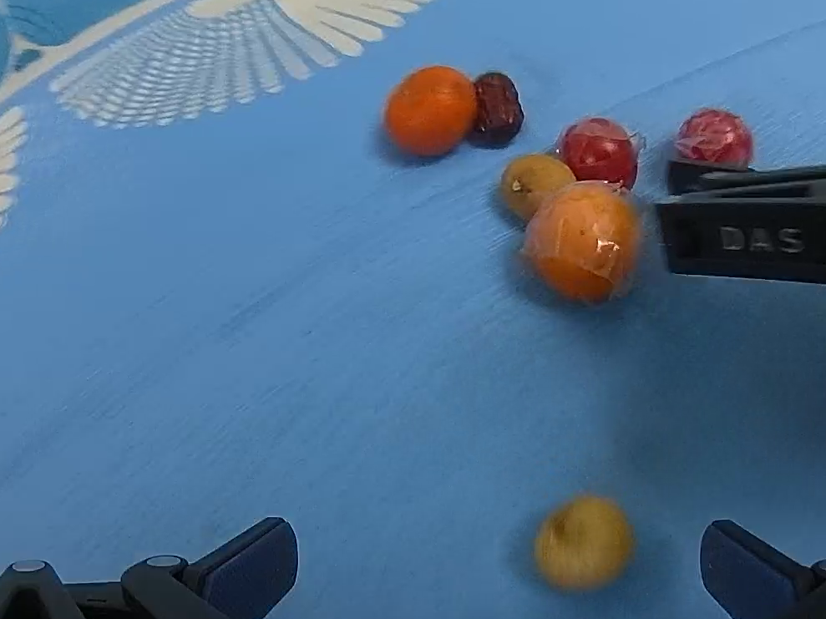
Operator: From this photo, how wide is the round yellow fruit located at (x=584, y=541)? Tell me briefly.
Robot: I'd put it at 2.6 centimetres.
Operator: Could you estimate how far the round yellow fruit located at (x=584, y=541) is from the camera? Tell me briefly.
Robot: Somewhere near 15.1 centimetres.
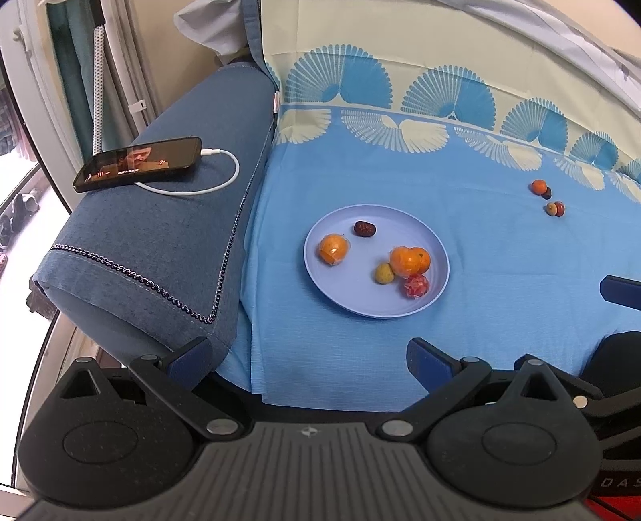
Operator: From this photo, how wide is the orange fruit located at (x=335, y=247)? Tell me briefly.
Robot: I'd put it at 4.1 centimetres.
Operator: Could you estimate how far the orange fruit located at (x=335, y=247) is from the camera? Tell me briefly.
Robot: Somewhere near 39.1 centimetres.
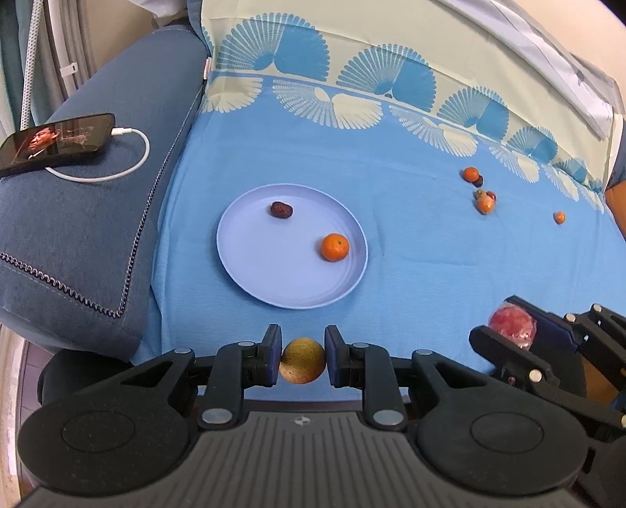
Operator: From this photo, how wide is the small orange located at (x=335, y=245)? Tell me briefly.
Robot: I'd put it at 3.7 centimetres.
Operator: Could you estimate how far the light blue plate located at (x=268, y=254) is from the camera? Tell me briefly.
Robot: Somewhere near 38.1 centimetres.
